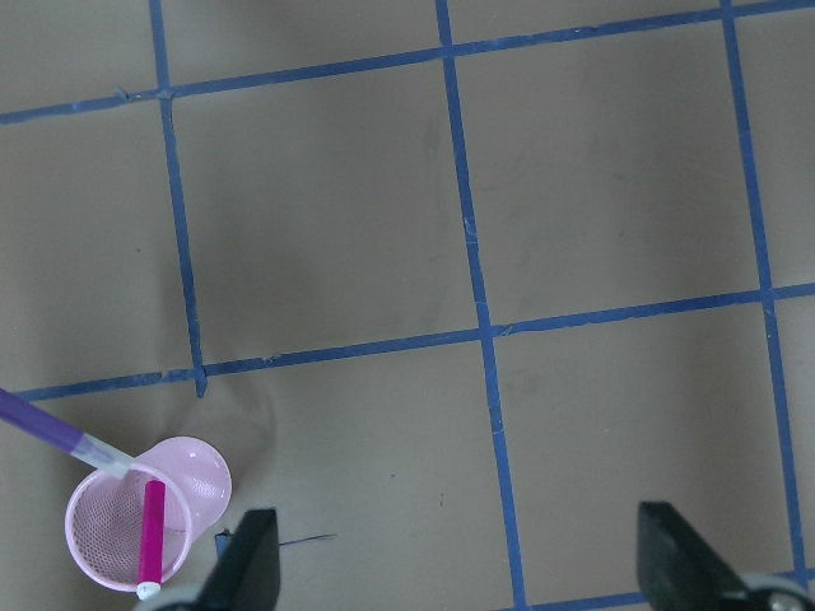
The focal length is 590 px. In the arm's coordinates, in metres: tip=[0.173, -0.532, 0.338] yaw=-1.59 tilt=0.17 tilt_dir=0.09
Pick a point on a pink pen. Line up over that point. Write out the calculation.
Pink pen: at (154, 490)
Going straight down, the gripper lands at: (434, 395)
Offset right in the image ~ -0.213 m
Offset up in the image ~ -0.061 m
Image right, in the arm's axes = (cos(yaw), sin(yaw)) = (cos(-1.59), sin(-1.59)) = (-0.019, -1.000)
Image up, in the arm's axes = (-sin(yaw), cos(yaw)) = (1.000, -0.019)
Move = offset right * image right + offset up * image up = -0.213 * (-0.019, -1.000) + (-0.061) * (1.000, -0.019) = (-0.057, 0.214) m
Goal = tip + move = (0.173, -0.532) + (-0.057, 0.214) = (0.116, -0.318) m
Length of the move = sqrt((-0.057)**2 + 0.214**2) = 0.221 m
Lined up before moving (within 0.02 m)? 0.221 >= 0.02, so no
